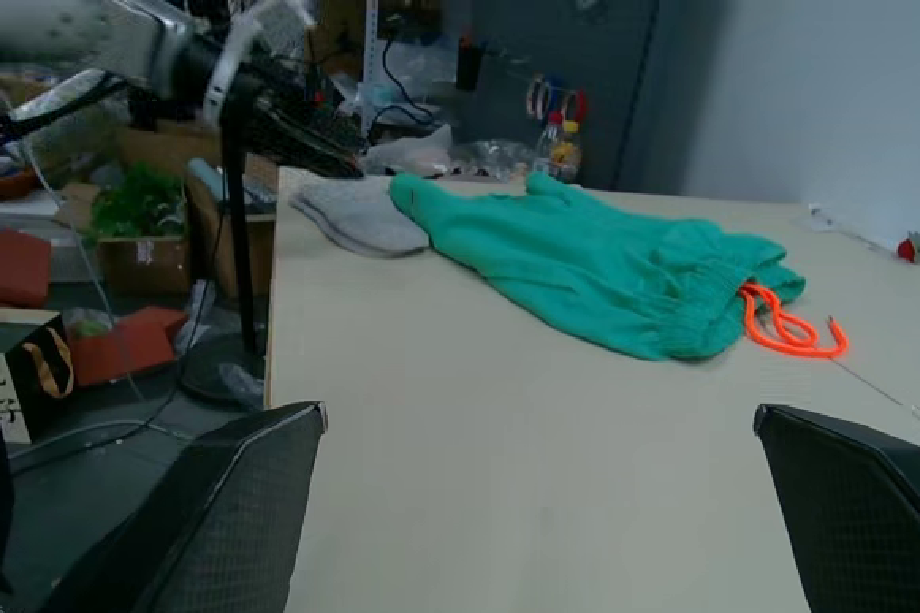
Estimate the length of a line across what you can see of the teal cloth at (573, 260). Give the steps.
Physical span ~ 31.4 cm
Endpoints: (402, 212), (743, 309)
Apparent span = sqrt((743 - 402)**2 + (309 - 212)**2) = 355 px
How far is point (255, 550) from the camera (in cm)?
7.4
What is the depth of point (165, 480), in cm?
6.7
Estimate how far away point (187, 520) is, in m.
0.061
